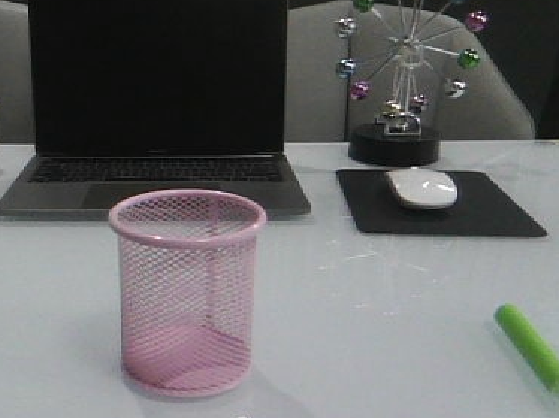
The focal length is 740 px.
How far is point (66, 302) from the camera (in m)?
0.55
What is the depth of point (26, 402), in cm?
42.2
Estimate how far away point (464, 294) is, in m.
0.55
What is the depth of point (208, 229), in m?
0.46
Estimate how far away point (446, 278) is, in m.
0.58
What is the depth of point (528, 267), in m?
0.59
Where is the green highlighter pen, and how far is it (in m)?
(552, 369), 0.414 m
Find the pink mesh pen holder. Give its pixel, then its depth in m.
(189, 257), 0.385 m
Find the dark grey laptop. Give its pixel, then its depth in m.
(142, 82), 0.869 m
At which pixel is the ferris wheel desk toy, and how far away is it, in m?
(422, 32), 1.121 m
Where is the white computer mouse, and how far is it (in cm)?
(414, 188), 70.5 cm
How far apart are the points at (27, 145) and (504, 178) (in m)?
0.75
